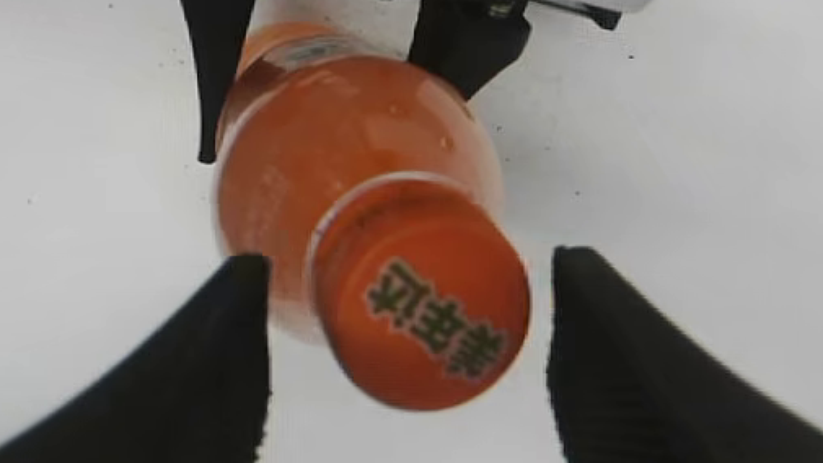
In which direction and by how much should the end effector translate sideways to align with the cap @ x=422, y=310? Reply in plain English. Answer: The sideways correction needed to align the end effector with the cap @ x=422, y=310 is 0.1 centimeters right.
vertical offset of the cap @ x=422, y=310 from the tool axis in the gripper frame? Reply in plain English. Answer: For the arm to point straight at the cap @ x=422, y=310, its up/down shift in the gripper's own frame is 0.9 centimeters up.
